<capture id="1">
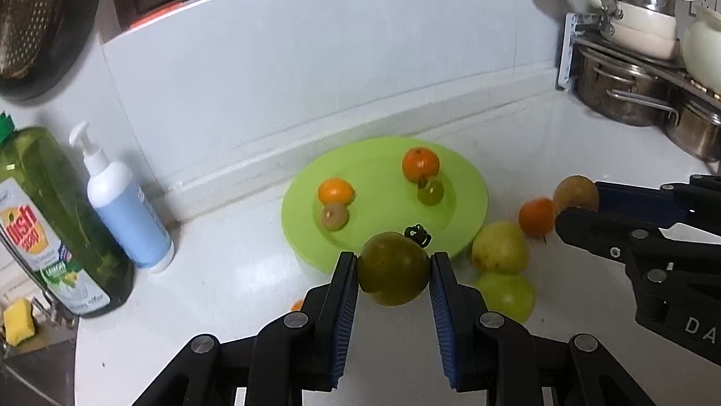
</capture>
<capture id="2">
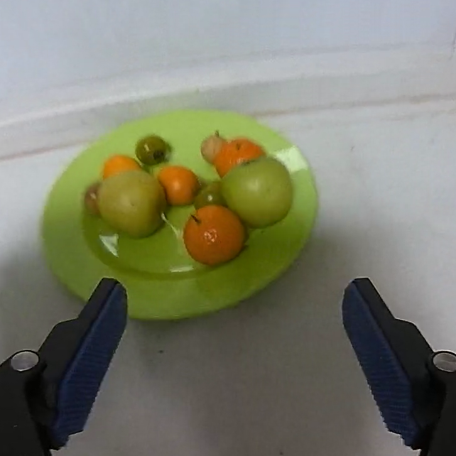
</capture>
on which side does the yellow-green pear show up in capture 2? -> Left
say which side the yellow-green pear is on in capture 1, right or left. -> Right
